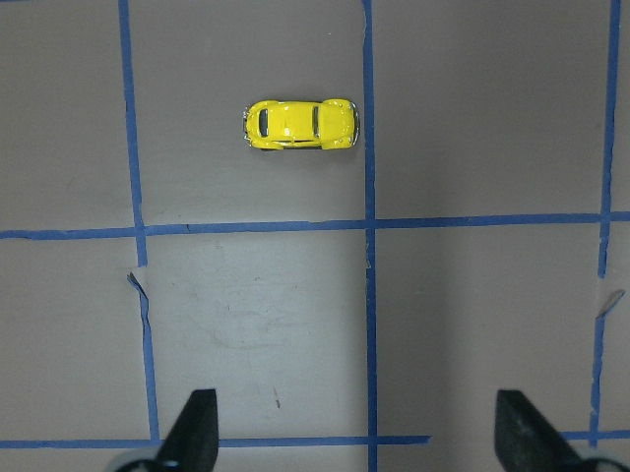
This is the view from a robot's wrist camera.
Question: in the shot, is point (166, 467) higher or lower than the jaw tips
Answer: lower

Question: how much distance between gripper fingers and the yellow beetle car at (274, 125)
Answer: 0.320 m

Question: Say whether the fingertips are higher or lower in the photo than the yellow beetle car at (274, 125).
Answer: lower

